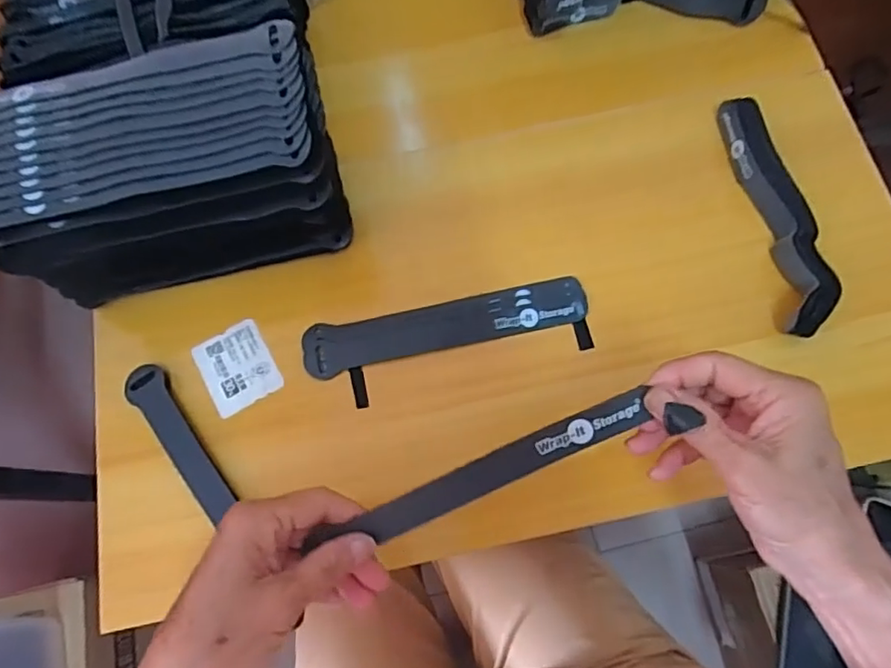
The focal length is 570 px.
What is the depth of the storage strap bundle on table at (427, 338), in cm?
40.8
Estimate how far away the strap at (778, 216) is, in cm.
41.2
